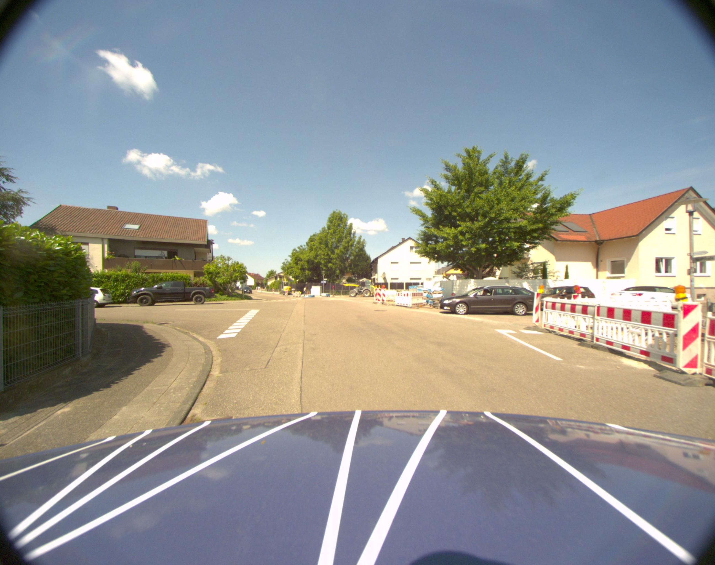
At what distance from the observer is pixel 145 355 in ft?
19.7

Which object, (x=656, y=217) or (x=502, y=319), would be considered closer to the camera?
(x=502, y=319)

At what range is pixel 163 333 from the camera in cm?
899

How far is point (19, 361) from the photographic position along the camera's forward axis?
3.71m

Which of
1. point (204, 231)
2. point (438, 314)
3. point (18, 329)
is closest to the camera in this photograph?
point (18, 329)

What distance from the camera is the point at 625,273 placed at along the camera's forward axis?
19131 millimetres

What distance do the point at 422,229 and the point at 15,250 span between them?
16613 millimetres

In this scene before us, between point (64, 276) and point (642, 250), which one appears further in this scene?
point (642, 250)

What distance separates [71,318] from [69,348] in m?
0.56

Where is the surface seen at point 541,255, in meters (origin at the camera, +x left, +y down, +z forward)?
(-15.93, -2.61, 21.87)

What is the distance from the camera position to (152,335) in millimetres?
8728

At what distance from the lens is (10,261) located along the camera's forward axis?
352 cm

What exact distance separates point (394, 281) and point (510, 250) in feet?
87.8

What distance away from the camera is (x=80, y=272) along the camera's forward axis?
521 centimetres

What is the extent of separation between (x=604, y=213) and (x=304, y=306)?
28765 millimetres

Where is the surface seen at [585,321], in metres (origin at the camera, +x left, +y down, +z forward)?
(-5.83, 0.93, 6.46)

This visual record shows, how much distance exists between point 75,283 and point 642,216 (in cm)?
3137

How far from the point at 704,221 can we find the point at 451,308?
76.2 ft

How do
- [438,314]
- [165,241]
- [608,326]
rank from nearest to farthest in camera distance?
[608,326], [438,314], [165,241]

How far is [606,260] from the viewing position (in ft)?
67.2

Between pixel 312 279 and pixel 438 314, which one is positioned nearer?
pixel 438 314

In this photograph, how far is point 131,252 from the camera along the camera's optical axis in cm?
2762

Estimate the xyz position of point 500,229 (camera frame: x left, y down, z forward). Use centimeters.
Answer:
(-856, -334, 1515)
